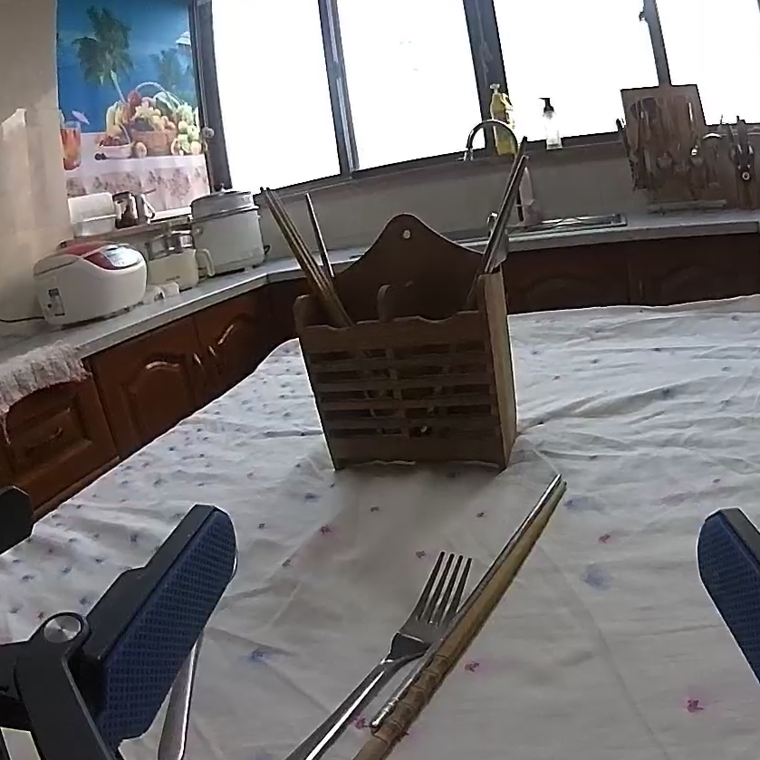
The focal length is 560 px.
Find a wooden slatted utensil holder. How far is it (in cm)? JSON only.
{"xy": [413, 382], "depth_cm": 39.9}
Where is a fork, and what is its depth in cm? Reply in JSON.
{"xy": [438, 603], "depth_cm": 26.5}
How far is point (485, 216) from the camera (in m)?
2.045
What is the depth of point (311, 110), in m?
2.234
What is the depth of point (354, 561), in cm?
30.9
